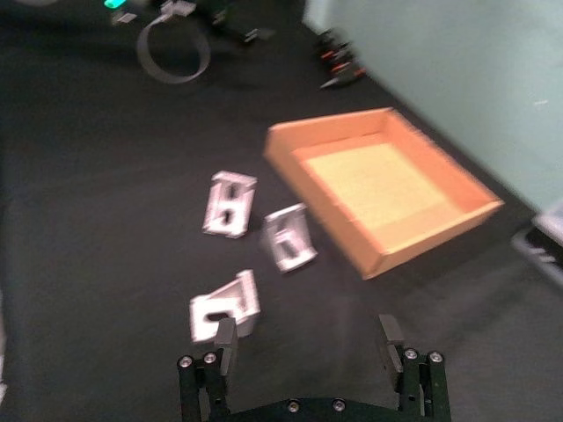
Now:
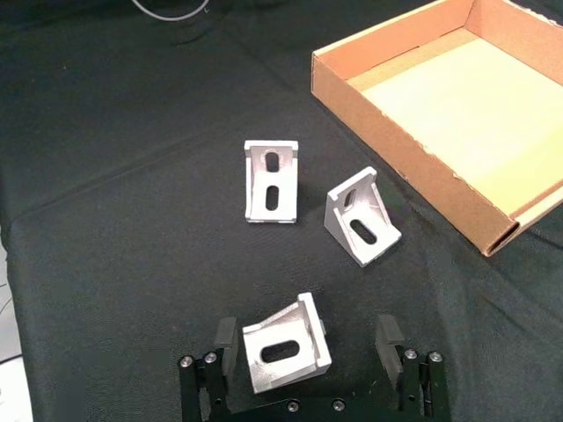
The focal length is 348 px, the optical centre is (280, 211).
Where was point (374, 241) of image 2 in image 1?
[295, 256]
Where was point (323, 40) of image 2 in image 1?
[279, 119]
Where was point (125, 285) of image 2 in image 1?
[103, 260]
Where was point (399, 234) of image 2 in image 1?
[316, 253]
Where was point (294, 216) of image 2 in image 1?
[239, 233]
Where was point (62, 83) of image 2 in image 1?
[69, 106]
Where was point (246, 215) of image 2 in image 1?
[204, 227]
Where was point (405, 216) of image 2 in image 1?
[321, 244]
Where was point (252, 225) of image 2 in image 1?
[206, 235]
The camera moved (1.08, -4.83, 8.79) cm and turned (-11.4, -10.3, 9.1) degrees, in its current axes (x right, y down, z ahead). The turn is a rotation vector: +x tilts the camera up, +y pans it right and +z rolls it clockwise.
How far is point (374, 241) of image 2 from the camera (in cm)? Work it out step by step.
Same point in image 1: (295, 256)
Lens distortion: small
Corrected for the turn = (295, 256) rotated by (11.4, 10.3, -9.1) degrees = (360, 179)
Disparity in y = 179 - 241 = -62 px
Pixels from centre = 179 - 211 = -32 px
Depth = (focal length · move down - pixels from centre · move ahead) / disparity = (348 · (-4.83) - (-32) · 8.79) / (-62) = (-1680.84 - (-281.28)) / (-62) = -1399.56 / (-62) = 22.6 cm
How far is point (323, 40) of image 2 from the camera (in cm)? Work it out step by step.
Same point in image 1: (279, 119)
Lens distortion: small
Corrected for the turn = (279, 119) rotated by (11.4, 10.3, -9.1) degrees = (323, 34)
Disparity in y = 34 - 40 = -6 px, too small to triangulate
Estimated depth ≈ 36.1 cm
